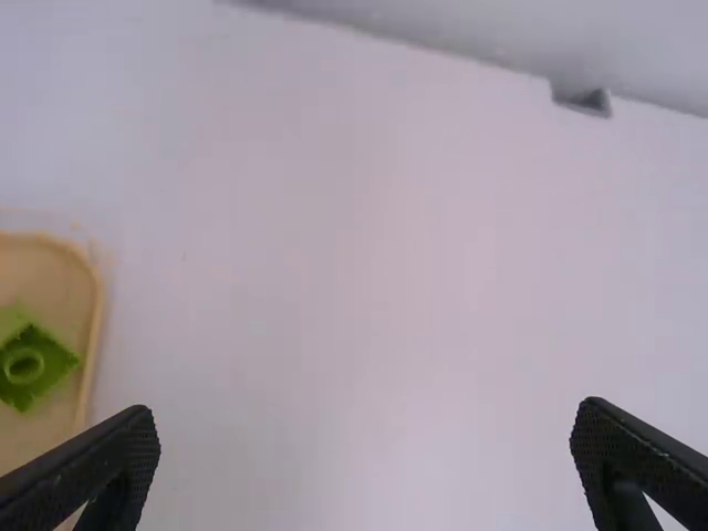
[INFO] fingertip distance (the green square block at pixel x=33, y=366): 7.1 inches
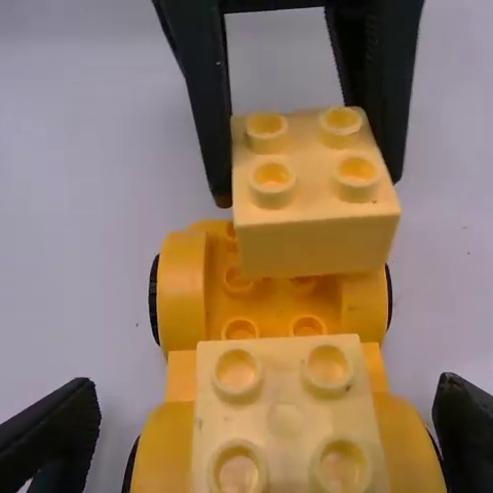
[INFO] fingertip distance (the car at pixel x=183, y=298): 1.2 inches
